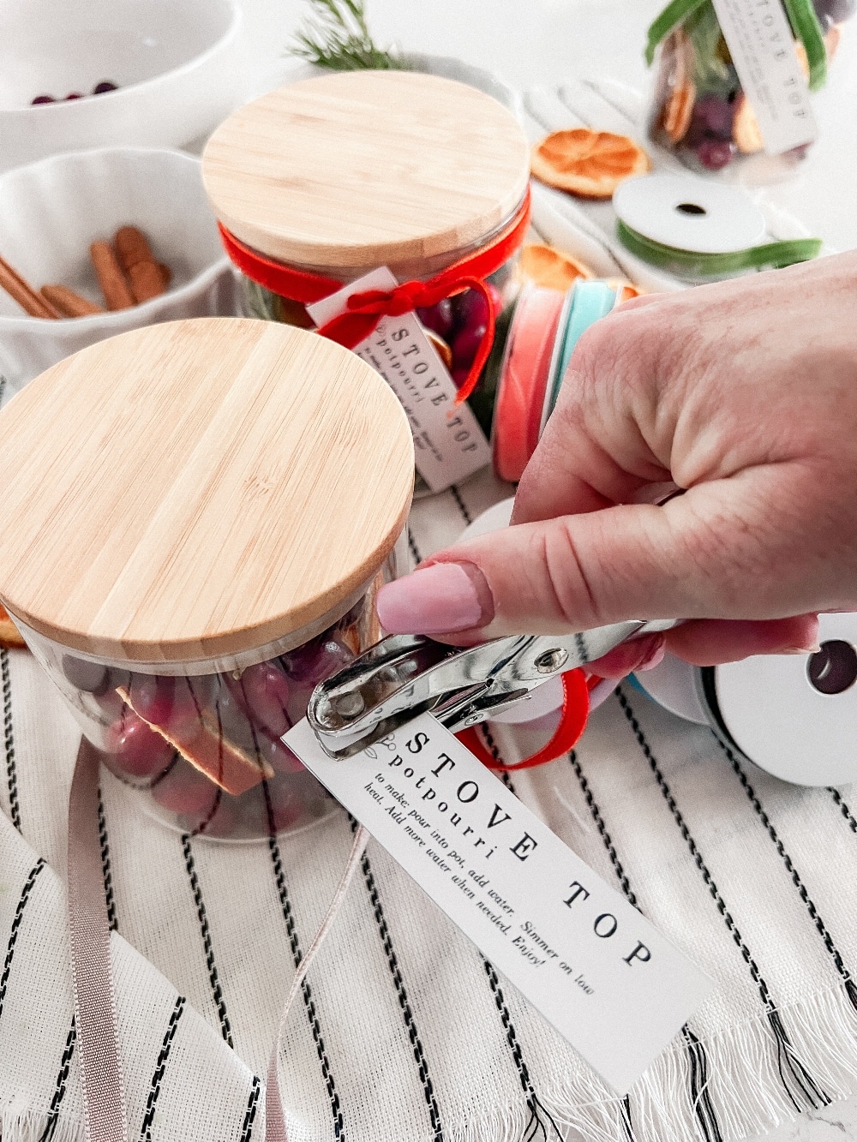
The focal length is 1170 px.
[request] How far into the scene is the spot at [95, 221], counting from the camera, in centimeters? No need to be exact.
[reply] Around 42cm.
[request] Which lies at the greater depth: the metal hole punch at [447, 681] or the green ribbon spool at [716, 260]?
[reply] The green ribbon spool is further.
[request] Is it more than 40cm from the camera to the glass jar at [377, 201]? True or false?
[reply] false
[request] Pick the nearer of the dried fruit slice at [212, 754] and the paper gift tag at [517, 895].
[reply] The paper gift tag is nearer.
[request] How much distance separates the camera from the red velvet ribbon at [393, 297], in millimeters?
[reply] 322mm.
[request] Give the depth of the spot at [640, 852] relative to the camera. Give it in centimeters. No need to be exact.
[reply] Roughly 31cm from the viewpoint.
